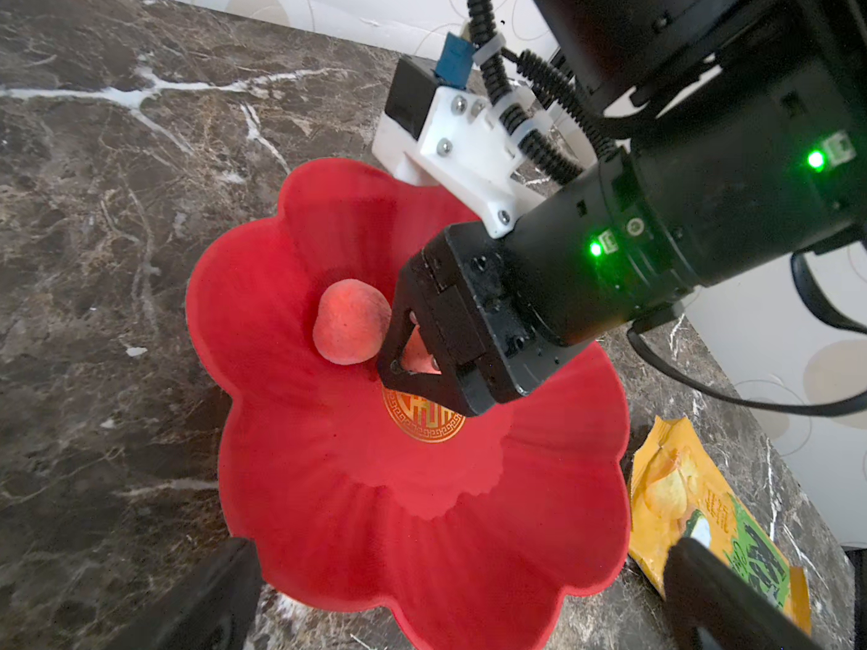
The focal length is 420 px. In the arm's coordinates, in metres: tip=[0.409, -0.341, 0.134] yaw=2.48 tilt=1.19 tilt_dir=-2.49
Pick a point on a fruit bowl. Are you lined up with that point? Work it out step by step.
Fruit bowl: pixel (322, 481)
Spot straight below the gripper: (353, 592)
Error right in the picture ≈ -0.008 m
Error up in the picture ≈ 0.043 m
Picture right, in the arm's axes = (cos(yaw), sin(yaw)) = (cos(2.48), sin(2.48)) = (-0.789, 0.614)
Picture up, in the arm's axes = (-sin(yaw), cos(yaw)) = (-0.614, -0.789)
Move = error right × picture right + error up × picture up = -0.008 × (-0.789, 0.614) + 0.043 × (-0.614, -0.789) = (-0.020, -0.039) m
Goal = tip + move = (0.409, -0.341) + (-0.020, -0.039) = (0.389, -0.380) m
Distance to move = √((-0.020)² + (-0.039)²) = 0.044 m
Lined up (within 0.02 m)? 0.044 ≥ 0.02, so no
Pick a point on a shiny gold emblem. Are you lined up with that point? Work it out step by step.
Shiny gold emblem: pixel (425, 419)
Spot straight below the gripper: (353, 592)
Error right in the picture ≈ 0.048 m
Error up in the picture ≈ 0.089 m
Picture right, in the arm's axes = (cos(yaw), sin(yaw)) = (cos(2.48), sin(2.48)) = (-0.789, 0.614)
Picture up, in the arm's axes = (-sin(yaw), cos(yaw)) = (-0.614, -0.789)
Move = error right × picture right + error up × picture up = 0.048 × (-0.789, 0.614) + 0.089 × (-0.614, -0.789) = (-0.093, -0.041) m
Goal = tip + move = (0.409, -0.341) + (-0.093, -0.041) = (0.316, -0.382) m
Distance to move = √((-0.093)² + (-0.041)²) = 0.102 m
Lined up (within 0.02 m)? 0.102 ≥ 0.02, so no
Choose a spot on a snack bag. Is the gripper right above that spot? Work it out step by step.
Snack bag: pixel (707, 507)
Spot straight below the gripper: (353, 592)
Error right in the picture ≈ 0.302 m
Error up in the picture ≈ 0.074 m
Picture right, in the arm's axes = (cos(yaw), sin(yaw)) = (cos(2.48), sin(2.48)) = (-0.789, 0.614)
Picture up, in the arm's axes = (-sin(yaw), cos(yaw)) = (-0.614, -0.789)
Move = error right × picture right + error up × picture up = 0.302 × (-0.789, 0.614) + 0.074 × (-0.614, -0.789) = (-0.284, 0.127) m
Goal = tip + move = (0.409, -0.341) + (-0.284, 0.127) = (0.125, -0.214) m
Distance to move = √((-0.284)² + 0.127²) = 0.311 m
Lined up (within 0.02 m)? 0.311 ≥ 0.02, so no
